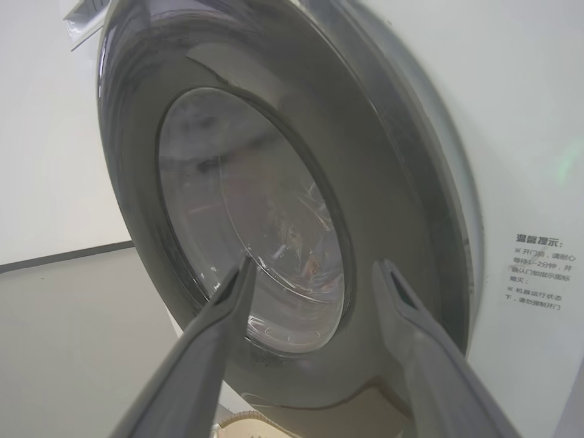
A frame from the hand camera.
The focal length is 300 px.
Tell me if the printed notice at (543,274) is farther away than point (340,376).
no

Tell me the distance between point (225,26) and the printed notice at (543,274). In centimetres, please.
about 24.5 centimetres

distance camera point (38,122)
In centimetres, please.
about 131.3 centimetres

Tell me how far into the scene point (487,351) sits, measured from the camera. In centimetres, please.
about 19.6 centimetres

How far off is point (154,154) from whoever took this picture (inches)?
about 14.6 inches

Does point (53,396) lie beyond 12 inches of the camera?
yes

